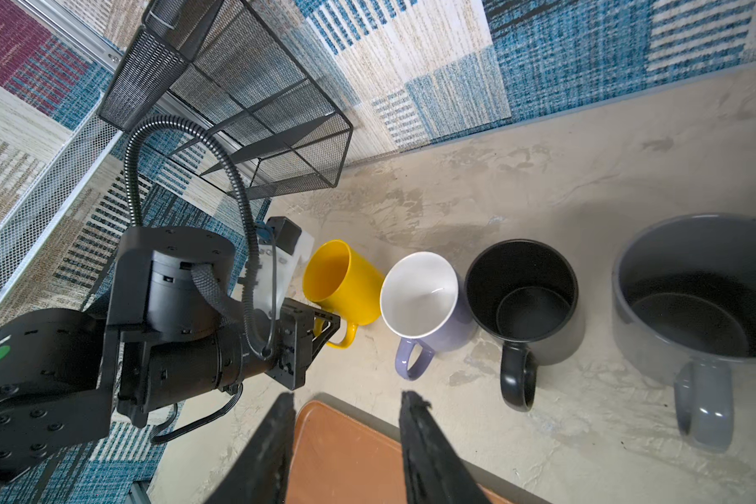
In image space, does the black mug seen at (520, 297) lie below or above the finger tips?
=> above
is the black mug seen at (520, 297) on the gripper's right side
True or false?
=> true
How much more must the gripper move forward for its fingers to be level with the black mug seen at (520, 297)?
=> 0.187 meters
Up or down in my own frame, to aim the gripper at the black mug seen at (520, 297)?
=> down
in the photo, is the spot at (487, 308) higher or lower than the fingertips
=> higher
